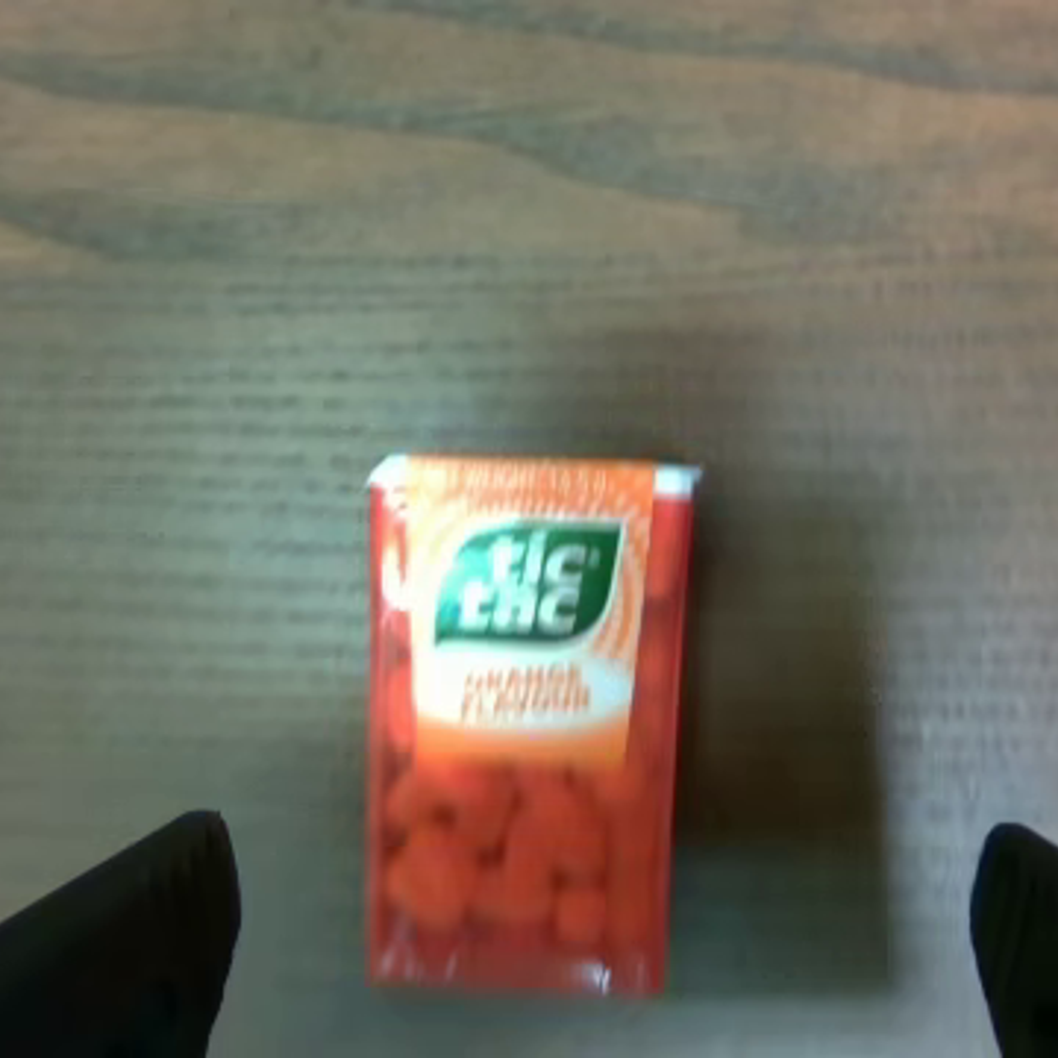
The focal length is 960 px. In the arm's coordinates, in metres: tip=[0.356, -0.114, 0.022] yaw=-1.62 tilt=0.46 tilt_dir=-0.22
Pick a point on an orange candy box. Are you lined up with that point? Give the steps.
Orange candy box: pixel (527, 721)
Going straight down, the gripper lands at: (584, 833)
Gap right in the image ~ -0.007 m
Gap up in the image ~ 0.014 m
Image right, in the arm's axes = (cos(yaw), sin(yaw)) = (cos(-1.62), sin(-1.62)) = (-0.049, -0.999)
Image up, in the arm's axes = (-sin(yaw), cos(yaw)) = (0.999, -0.049)
Move = gap right * image right + gap up * image up = -0.007 * (-0.049, -0.999) + 0.014 * (0.999, -0.049) = (0.014, 0.006) m
New position = tip + move = (0.356, -0.114) + (0.014, 0.006) = (0.370, -0.108) m
Distance to move = sqrt(0.014**2 + 0.006**2) = 0.015 m
Lined up (within 0.02 m)? 0.015 < 0.02, so yes
